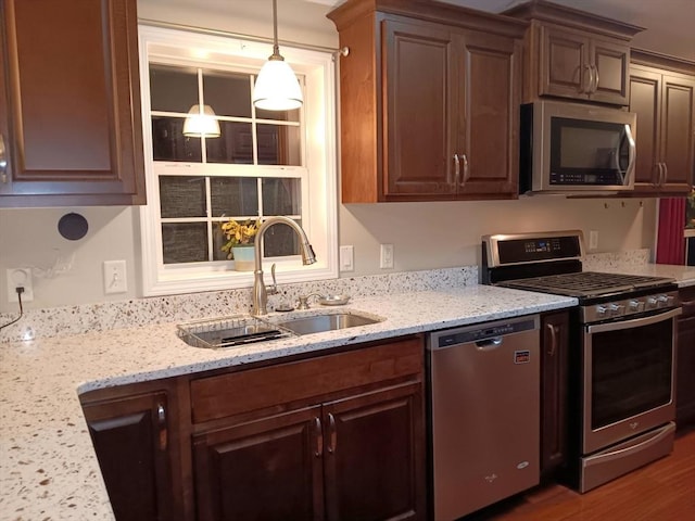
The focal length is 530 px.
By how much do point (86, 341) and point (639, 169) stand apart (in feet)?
10.0

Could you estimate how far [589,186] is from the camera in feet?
9.14

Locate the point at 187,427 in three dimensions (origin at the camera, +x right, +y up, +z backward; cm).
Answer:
(-49, -51, -162)

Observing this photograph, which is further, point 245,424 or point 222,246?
point 222,246

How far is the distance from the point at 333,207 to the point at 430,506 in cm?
136

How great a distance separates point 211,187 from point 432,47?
117 cm

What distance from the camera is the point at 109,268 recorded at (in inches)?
80.7

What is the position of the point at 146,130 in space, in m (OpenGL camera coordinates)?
(-0.80, 0.52, -2.12)

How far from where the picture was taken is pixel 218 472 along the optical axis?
167 cm

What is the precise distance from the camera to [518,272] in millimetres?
3010

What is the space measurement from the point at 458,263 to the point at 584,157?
84 cm

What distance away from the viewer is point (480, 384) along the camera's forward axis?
217 centimetres

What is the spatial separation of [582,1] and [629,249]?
182 centimetres

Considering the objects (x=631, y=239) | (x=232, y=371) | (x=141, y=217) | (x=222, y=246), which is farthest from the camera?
(x=631, y=239)

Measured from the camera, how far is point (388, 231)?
2.72 metres

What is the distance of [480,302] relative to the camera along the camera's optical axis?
2.40m

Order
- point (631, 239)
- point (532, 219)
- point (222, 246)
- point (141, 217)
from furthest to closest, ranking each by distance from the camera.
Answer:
point (631, 239), point (532, 219), point (222, 246), point (141, 217)

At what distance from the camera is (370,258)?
2682 mm

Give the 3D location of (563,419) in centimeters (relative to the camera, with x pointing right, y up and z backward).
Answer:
(100, -74, -247)

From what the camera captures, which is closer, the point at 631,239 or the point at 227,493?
the point at 227,493

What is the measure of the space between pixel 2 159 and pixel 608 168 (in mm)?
2737

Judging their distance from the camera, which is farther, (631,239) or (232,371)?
(631,239)

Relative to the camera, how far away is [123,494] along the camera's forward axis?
60.7 inches
